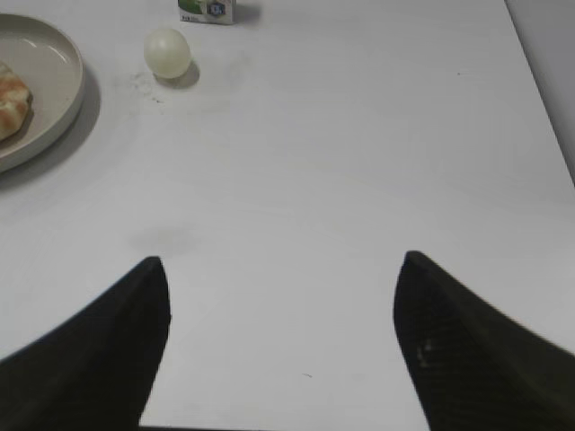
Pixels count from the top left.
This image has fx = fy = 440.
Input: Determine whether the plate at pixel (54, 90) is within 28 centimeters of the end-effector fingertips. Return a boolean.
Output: false
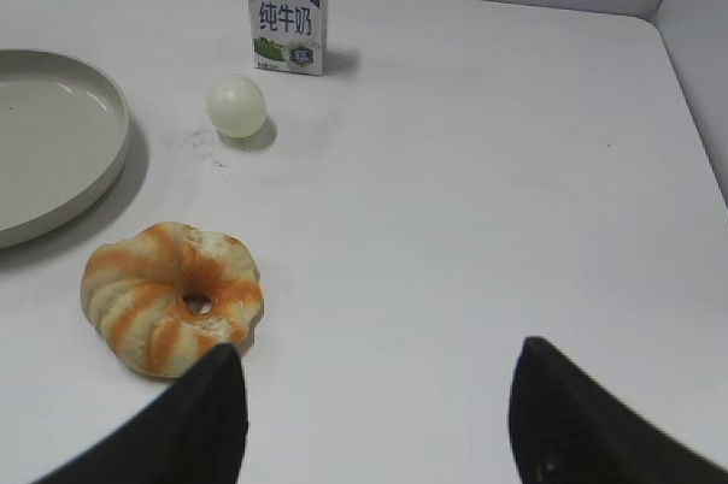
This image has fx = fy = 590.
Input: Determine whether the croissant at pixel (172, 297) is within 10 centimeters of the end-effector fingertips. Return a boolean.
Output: false
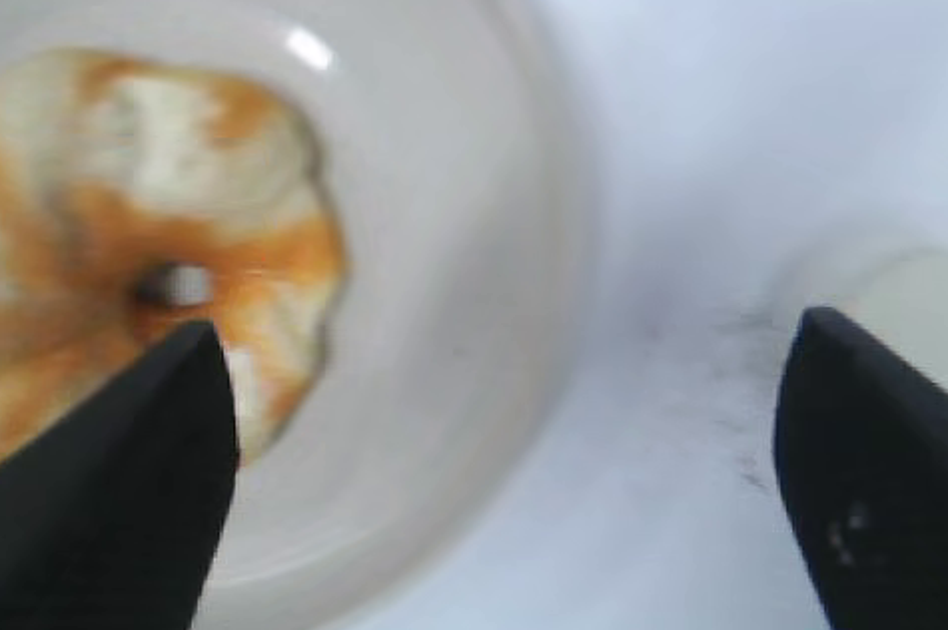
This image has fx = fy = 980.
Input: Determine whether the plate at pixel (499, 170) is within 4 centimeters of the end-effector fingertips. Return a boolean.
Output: false
